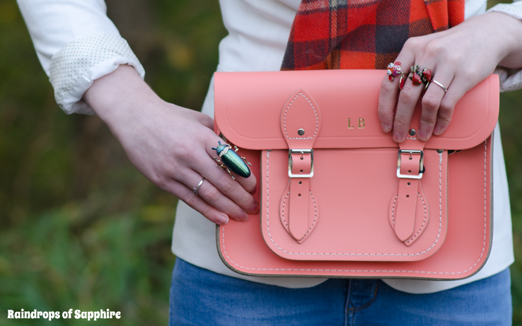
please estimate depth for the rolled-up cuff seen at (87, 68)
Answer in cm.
Looks like 61.8 centimetres.
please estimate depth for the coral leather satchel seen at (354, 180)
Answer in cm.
Looks like 62.1 centimetres.
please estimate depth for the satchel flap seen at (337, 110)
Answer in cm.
Looks like 62.2 centimetres.
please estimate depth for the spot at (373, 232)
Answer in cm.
Looks like 62.0 centimetres.
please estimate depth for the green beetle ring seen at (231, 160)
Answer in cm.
Looks like 59.2 centimetres.
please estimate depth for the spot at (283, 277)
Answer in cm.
Looks like 65.3 centimetres.
